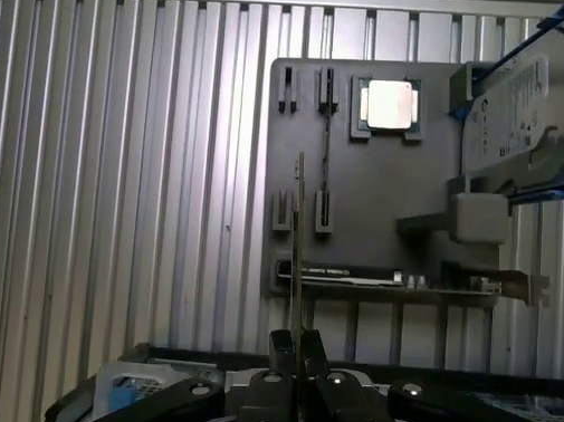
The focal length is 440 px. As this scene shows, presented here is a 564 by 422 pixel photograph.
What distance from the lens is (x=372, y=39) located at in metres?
0.42

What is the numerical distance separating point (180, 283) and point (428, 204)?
0.757 ft

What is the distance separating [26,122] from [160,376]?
29.0 centimetres

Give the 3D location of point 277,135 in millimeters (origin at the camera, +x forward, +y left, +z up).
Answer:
(396, 4, 67)

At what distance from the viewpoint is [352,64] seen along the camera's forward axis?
1.321ft

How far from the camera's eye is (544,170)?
0.900 feet

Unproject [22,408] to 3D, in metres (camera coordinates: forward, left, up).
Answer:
(0.377, 0.233, -0.177)

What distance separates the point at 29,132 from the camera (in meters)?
0.40

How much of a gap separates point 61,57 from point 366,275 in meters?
0.34

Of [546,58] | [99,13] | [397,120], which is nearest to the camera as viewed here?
[546,58]

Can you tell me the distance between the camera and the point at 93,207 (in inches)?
15.56

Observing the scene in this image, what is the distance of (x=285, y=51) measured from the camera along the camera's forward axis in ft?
1.35

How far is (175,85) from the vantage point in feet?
1.35

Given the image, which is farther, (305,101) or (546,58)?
(305,101)

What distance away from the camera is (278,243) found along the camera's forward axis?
389 millimetres

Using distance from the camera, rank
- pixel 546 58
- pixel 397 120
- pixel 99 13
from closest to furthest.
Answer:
pixel 546 58
pixel 397 120
pixel 99 13

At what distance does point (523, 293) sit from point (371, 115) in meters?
0.19

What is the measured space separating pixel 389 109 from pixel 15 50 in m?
0.36

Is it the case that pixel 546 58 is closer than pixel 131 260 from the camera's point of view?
Yes

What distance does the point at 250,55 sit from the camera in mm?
411

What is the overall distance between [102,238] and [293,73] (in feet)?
0.74

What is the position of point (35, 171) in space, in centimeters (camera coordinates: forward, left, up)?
(39.9, 23.1, 3.7)
